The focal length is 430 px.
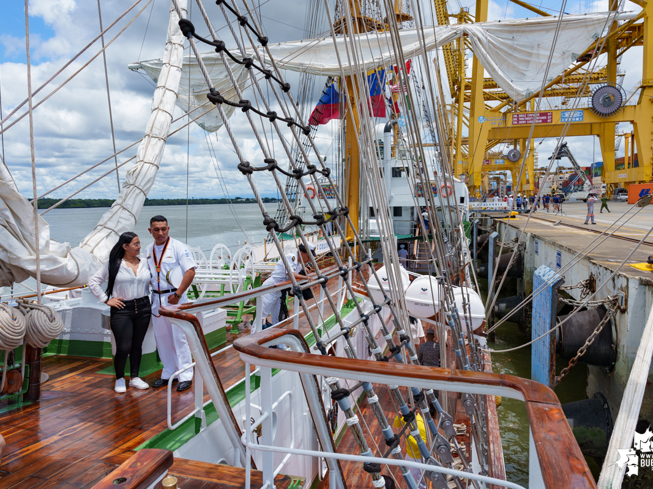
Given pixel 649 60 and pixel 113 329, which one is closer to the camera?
pixel 113 329

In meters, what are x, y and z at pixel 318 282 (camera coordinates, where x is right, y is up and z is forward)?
(-0.04, -0.20, 2.27)

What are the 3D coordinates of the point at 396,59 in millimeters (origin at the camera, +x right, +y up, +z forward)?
(547, 1449, 3351)

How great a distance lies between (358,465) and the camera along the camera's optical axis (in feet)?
14.1

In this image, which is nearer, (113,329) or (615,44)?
(113,329)

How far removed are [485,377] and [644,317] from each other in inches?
184

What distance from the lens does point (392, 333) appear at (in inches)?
316

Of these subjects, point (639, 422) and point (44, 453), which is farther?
point (639, 422)

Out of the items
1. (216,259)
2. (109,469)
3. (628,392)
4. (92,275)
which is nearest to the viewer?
(628,392)

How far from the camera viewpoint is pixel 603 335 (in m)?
5.20

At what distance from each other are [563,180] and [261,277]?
7360 cm

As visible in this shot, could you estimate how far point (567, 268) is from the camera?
13.9ft

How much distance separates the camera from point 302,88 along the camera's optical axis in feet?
41.2

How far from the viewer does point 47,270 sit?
3.11 m

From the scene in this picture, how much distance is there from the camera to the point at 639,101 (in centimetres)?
1788

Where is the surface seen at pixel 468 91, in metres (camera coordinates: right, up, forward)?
(7.77, 8.38, 23.26)

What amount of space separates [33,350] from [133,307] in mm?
769

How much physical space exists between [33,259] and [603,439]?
5974 mm

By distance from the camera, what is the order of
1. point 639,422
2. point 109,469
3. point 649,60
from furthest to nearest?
point 649,60, point 639,422, point 109,469

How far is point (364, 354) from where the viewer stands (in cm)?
658

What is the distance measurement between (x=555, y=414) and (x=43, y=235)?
11.2 ft

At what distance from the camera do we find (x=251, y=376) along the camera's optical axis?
148 inches

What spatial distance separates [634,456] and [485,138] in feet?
50.9
